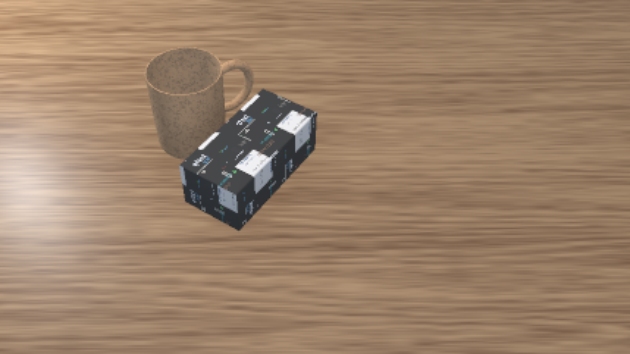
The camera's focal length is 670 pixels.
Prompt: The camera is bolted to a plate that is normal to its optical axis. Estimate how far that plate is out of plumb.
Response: 46 degrees.

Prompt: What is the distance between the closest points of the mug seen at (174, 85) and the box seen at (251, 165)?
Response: 17 mm.

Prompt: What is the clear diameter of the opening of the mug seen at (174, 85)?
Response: 76 mm.

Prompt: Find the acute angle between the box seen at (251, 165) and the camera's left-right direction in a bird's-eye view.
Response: 58 degrees.

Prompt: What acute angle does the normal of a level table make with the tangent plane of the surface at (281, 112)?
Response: 90 degrees.

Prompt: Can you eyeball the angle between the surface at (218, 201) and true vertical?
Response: 0 degrees.

